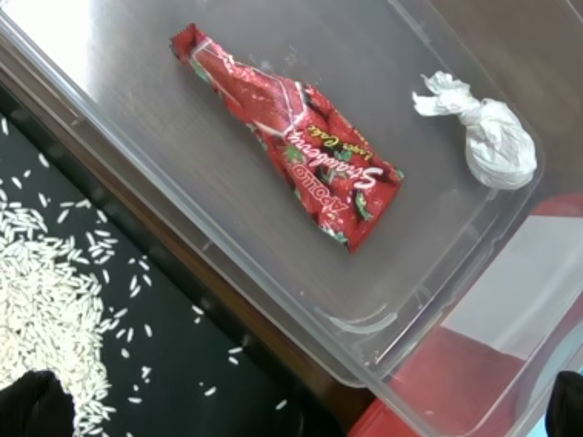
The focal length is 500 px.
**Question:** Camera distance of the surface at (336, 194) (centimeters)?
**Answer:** about 25.8 centimeters

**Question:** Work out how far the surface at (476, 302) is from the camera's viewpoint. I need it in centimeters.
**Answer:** about 24.9 centimeters

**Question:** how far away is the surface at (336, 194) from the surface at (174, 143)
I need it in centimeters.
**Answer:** about 8.5 centimeters

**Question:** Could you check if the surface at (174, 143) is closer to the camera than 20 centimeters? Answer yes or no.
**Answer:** no

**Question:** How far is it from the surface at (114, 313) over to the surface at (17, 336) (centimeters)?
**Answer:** about 4.1 centimeters

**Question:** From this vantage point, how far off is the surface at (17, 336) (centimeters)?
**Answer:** about 22.6 centimeters

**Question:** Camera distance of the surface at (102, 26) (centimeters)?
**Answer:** about 24.4 centimeters

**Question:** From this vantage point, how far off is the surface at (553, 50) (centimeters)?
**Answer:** about 23.8 centimeters

